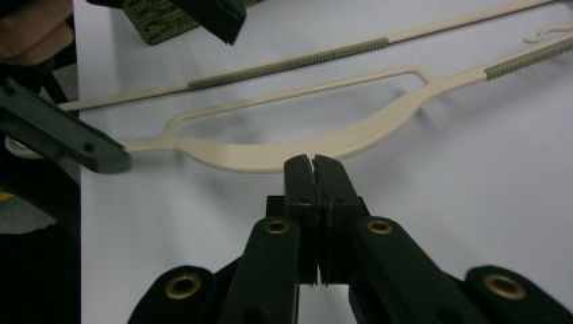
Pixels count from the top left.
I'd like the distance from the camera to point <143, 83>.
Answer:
Estimated at 238 millimeters.
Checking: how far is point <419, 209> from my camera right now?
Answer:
I'd estimate 147 millimeters.
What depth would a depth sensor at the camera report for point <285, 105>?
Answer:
199 millimeters from the camera.
